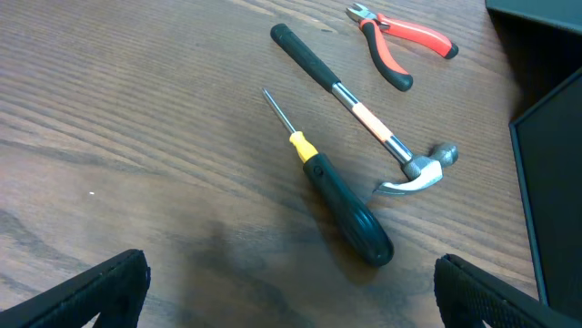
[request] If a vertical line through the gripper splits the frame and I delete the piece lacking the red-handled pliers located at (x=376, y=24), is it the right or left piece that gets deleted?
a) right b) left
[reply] b
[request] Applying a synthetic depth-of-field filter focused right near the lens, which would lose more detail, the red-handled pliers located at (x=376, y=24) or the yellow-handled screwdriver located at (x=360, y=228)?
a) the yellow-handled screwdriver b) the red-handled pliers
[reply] b
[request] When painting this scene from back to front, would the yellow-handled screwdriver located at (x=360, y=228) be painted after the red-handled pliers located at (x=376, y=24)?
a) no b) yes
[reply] b
